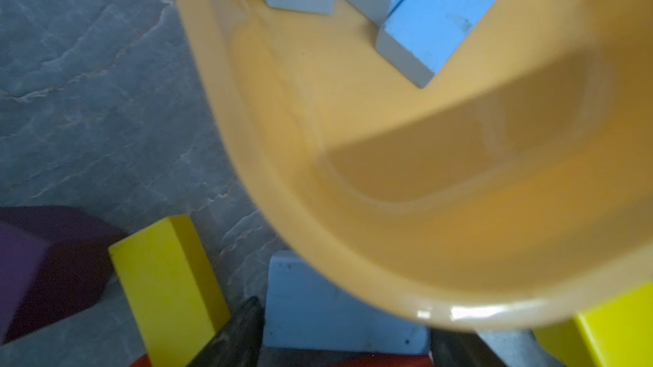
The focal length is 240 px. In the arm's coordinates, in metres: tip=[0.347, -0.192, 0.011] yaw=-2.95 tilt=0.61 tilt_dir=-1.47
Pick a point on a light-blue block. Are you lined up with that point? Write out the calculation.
Light-blue block: at (433, 20)
Where the gripper would land if it went straight down: (344, 300)
Error right in the picture ≈ 0.036 m
Error up in the picture ≈ 0.105 m
Picture right, in the arm's axes = (cos(yaw), sin(yaw)) = (cos(-2.95), sin(-2.95)) = (-0.982, -0.190)
Picture up, in the arm's axes = (-sin(yaw), cos(yaw)) = (0.190, -0.982)
Move = error right · picture right + error up · picture up = 0.036 · (-0.982, -0.190) + 0.105 · (0.190, -0.982) = (-0.015, -0.110) m
Target = tip + move = (0.347, -0.192) + (-0.015, -0.110) = (0.332, -0.302) m
Distance to move = √((-0.015)² + (-0.110)²) = 0.111 m
Lined up (within 0.02 m)? 0.111 ≥ 0.02, so no
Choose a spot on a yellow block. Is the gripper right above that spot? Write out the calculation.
Yellow block: at (164, 272)
Where the gripper would land if it went straight down: (344, 300)
Error right in the picture ≈ -0.066 m
Error up in the picture ≈ 0.013 m
Picture right, in the arm's axes = (cos(yaw), sin(yaw)) = (cos(-2.95), sin(-2.95)) = (-0.982, -0.190)
Picture up, in the arm's axes = (-sin(yaw), cos(yaw)) = (0.190, -0.982)
Move = error right · picture right + error up · picture up = -0.066 · (-0.982, -0.190) + 0.013 · (0.190, -0.982) = (0.067, 0.000) m
Target = tip + move = (0.347, -0.192) + (0.067, 0.000) = (0.414, -0.192) m
Distance to move = √(0.067² + 0.000²) = 0.067 m
Lined up (within 0.02 m)? 0.067 ≥ 0.02, so no
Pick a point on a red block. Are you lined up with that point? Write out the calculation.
Red block: at (393, 363)
Where the gripper would land if it went straight down: (344, 300)
Error right in the picture ≈ 0.016 m
Error up in the picture ≈ -0.015 m
Picture right, in the arm's axes = (cos(yaw), sin(yaw)) = (cos(-2.95), sin(-2.95)) = (-0.982, -0.190)
Picture up, in the arm's axes = (-sin(yaw), cos(yaw)) = (0.190, -0.982)
Move = error right · picture right + error up · picture up = 0.016 · (-0.982, -0.190) + (-0.015) · (0.190, -0.982) = (-0.019, 0.012) m
Target = tip + move = (0.347, -0.192) + (-0.019, 0.012) = (0.328, -0.180) m
Distance to move = √((-0.019)² + 0.012²) = 0.022 m
Lined up (within 0.02 m)? 0.022 ≥ 0.02, so no
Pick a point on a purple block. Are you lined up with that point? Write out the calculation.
Purple block: at (68, 261)
Where the gripper would land if it went straight down: (344, 300)
Error right in the picture ≈ -0.091 m
Error up in the picture ≈ 0.019 m
Picture right, in the arm's axes = (cos(yaw), sin(yaw)) = (cos(-2.95), sin(-2.95)) = (-0.982, -0.190)
Picture up, in the arm's axes = (-sin(yaw), cos(yaw)) = (0.190, -0.982)
Move = error right · picture right + error up · picture up = -0.091 · (-0.982, -0.190) + 0.019 · (0.190, -0.982) = (0.093, -0.001) m
Target = tip + move = (0.347, -0.192) + (0.093, -0.001) = (0.440, -0.193) m
Distance to move = √(0.093² + (-0.001)²) = 0.093 m
Lined up (within 0.02 m)? 0.093 ≥ 0.02, so no
